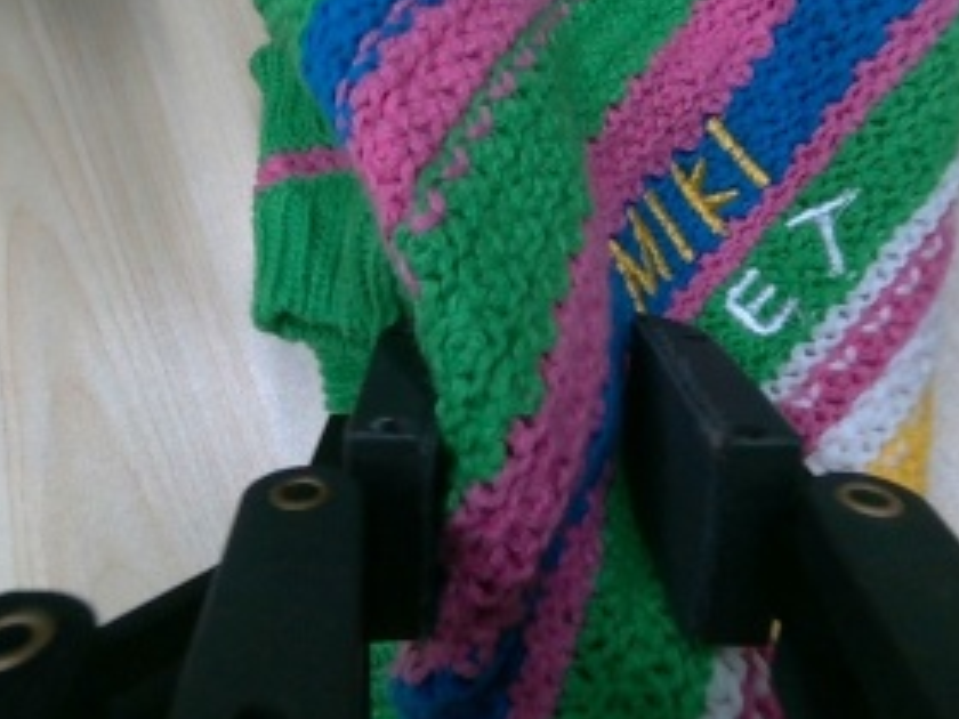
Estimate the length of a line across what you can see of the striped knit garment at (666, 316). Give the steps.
Real span ~ 9.4 cm
Edges: (258, 316), (933, 316)
Apparent span = 933 - 258 = 675 px
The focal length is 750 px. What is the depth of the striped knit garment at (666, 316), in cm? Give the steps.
Depth = focal length * real span / apparent span = 750 * 9.4 / 675 = 10.4 cm
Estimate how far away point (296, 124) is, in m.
0.122
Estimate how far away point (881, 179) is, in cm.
9.6
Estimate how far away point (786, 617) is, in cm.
6.8
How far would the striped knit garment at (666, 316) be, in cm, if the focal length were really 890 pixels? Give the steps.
Depth = focal length * real span / apparent span = 890 * 9.4 / 675 = 12.4 cm
